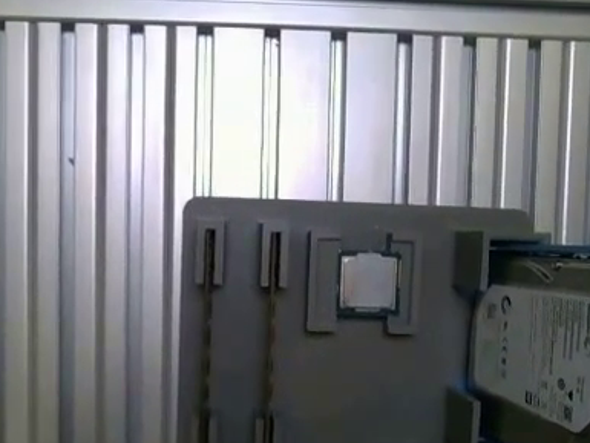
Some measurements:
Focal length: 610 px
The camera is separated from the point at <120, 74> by 0.354 meters.
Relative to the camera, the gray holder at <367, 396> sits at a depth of 0.355 meters.
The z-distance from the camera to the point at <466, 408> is 0.336 meters.
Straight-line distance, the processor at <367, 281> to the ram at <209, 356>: 0.100 meters.
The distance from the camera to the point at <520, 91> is 0.383 meters.
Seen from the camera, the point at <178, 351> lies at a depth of 0.348 meters.
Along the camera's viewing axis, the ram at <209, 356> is 0.343 meters out.
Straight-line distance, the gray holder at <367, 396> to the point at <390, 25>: 0.220 meters.
